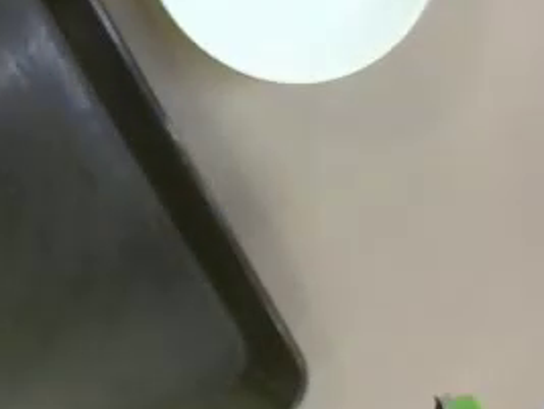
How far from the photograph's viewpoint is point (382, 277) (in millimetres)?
349

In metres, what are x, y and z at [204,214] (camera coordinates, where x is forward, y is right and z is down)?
(0.293, -0.027, 0.004)

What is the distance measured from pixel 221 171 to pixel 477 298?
153 millimetres

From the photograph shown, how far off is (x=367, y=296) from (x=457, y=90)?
10.5cm

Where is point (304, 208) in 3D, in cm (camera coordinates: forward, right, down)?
(32.8, 1.5, 0.2)

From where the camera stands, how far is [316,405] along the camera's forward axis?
1.177 feet

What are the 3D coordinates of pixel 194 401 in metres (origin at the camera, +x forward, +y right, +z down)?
(0.336, -0.035, 0.093)

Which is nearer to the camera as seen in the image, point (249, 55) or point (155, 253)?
point (249, 55)

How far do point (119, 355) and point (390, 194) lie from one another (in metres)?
0.142

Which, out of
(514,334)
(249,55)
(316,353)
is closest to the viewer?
(249,55)

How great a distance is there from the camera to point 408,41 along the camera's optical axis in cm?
32.1

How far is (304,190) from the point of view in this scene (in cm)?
32.6

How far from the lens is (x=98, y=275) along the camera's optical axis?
30.6cm

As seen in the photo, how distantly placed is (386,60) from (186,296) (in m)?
0.136

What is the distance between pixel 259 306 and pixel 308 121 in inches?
3.22

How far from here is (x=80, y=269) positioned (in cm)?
30.3

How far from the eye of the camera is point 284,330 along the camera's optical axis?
30.9cm

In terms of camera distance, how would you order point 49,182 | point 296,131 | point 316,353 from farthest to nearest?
point 316,353, point 296,131, point 49,182

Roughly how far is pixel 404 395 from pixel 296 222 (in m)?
0.117

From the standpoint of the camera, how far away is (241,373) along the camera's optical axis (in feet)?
1.111

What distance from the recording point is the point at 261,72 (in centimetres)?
25.5

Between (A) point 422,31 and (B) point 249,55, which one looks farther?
(A) point 422,31

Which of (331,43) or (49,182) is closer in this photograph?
(331,43)
